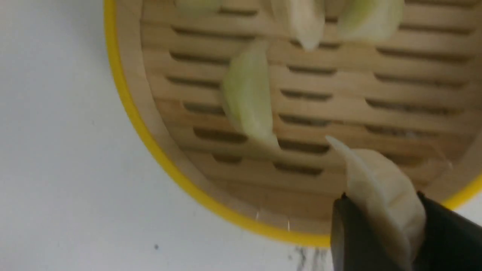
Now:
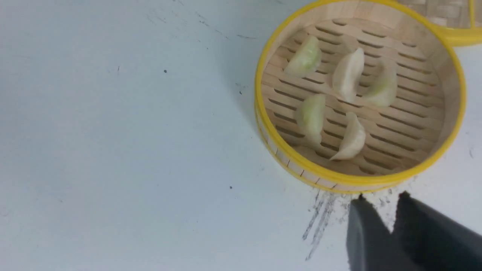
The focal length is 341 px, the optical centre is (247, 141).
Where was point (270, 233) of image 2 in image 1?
out of view
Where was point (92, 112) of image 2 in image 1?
out of view
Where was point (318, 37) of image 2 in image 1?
out of view
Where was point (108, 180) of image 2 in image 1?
out of view
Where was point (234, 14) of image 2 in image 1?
out of view
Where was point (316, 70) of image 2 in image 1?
out of view
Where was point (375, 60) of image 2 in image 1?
out of view
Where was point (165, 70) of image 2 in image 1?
out of view
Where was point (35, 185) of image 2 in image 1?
out of view
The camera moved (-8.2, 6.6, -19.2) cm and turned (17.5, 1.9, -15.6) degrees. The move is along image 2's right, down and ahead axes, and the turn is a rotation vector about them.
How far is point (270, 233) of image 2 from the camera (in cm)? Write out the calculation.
Match in image 1: out of view, so can't triangulate
Depth by eye ≈ 38.6 cm
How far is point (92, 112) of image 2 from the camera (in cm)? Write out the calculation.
Match in image 1: out of view, so can't triangulate
Depth by eye ≈ 44.3 cm
